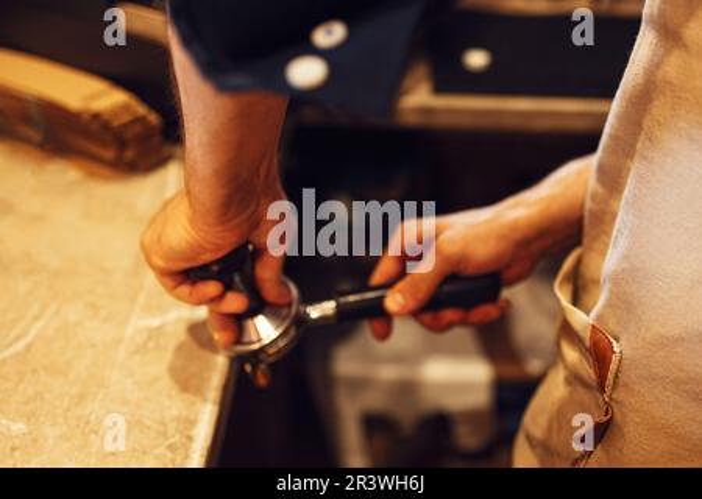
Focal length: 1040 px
<question>How far back from the lens is the black portafilter handle seen at 440,298?</question>
<answer>0.788 metres.</answer>
<question>Report the longest visible dimension of the black portafilter handle seen at 440,298.</question>
<answer>0.125 metres.</answer>
